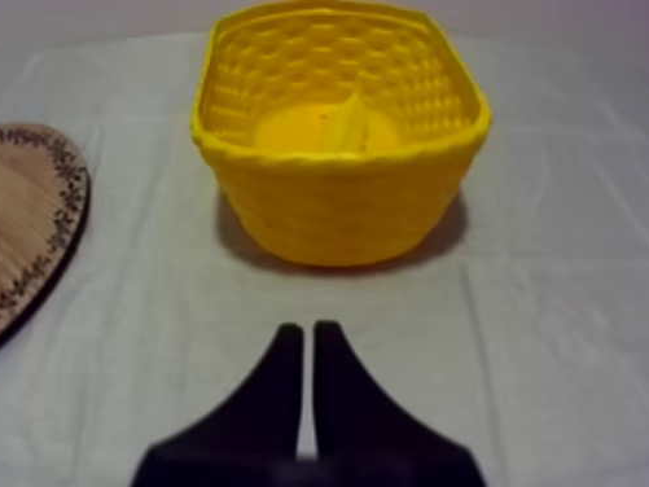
### I need to know: is the spot at pixel <342, 200> over 100 millimeters from the camera?
A: Yes
B: No
A: Yes

### The spot at pixel <30, 101> or the spot at pixel <542, 329>: which one is nearer the camera?
A: the spot at pixel <542, 329>
B: the spot at pixel <30, 101>
A: the spot at pixel <542, 329>

### I need the actual distance from the spot at pixel <542, 329> to the spot at pixel <51, 443>, not the on-screen one.
A: 559 millimeters
B: 95 millimeters
C: 172 millimeters
D: 310 millimeters
D: 310 millimeters

### How far does the spot at pixel <476, 299> lie from the point of view of this shot?
A: 194 millimeters
B: 320 millimeters
C: 527 millimeters
D: 117 millimeters
B: 320 millimeters

### Using depth, how far is the spot at pixel <136, 285> from the spot at pixel <476, 299>?
A: 131 millimeters
B: 76 millimeters
C: 225 millimeters
D: 44 millimeters
C: 225 millimeters

### how far away is the spot at pixel <136, 285> from the camera in this shot
A: 160 millimeters
B: 319 millimeters
B: 319 millimeters

### Figure out whether the spot at pixel <118, 130> or the spot at pixel <51, 443> is nearer the camera.
A: the spot at pixel <118, 130>
B: the spot at pixel <51, 443>
B: the spot at pixel <51, 443>

